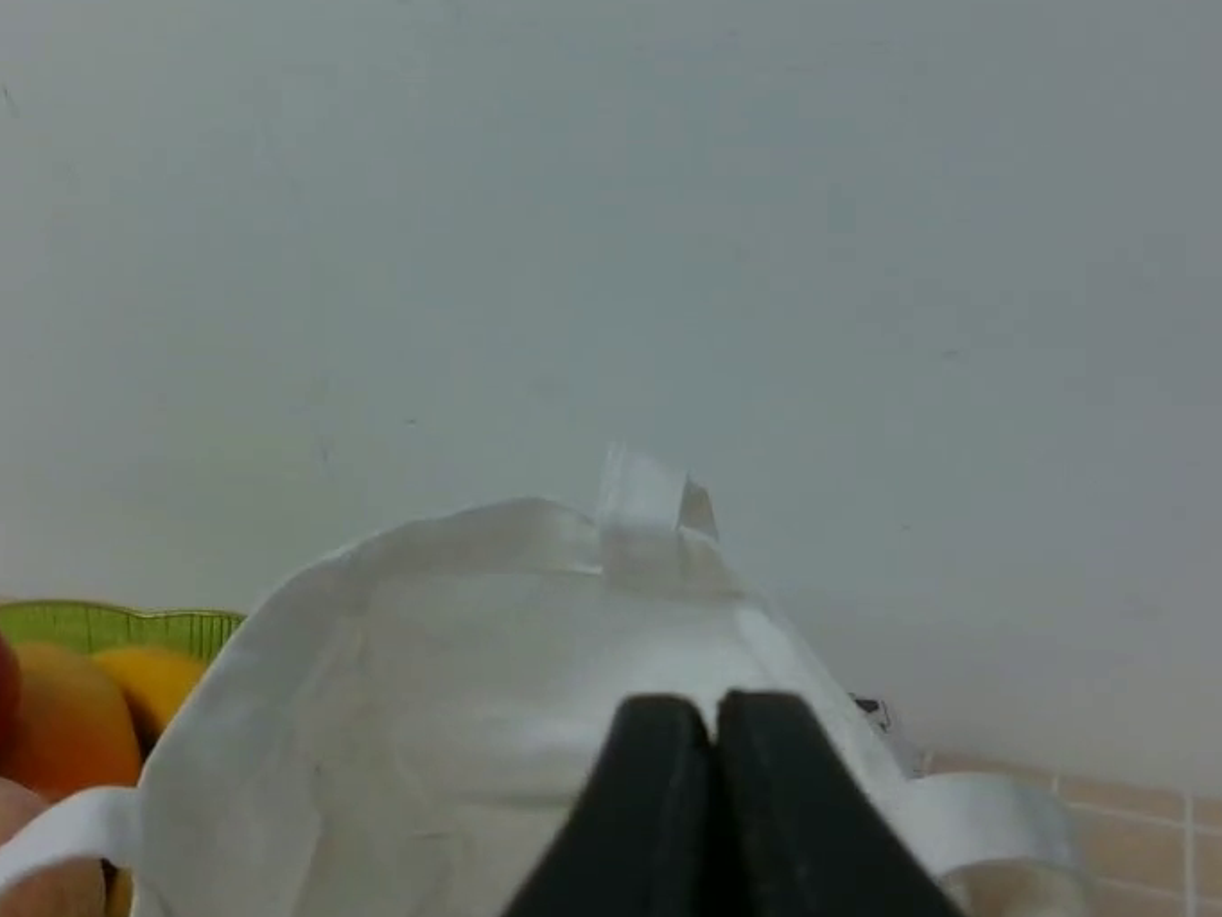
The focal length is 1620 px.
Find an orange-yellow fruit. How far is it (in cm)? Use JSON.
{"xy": [72, 751], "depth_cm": 48.9}
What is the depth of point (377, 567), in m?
0.460
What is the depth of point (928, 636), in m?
0.609
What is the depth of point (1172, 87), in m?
0.502
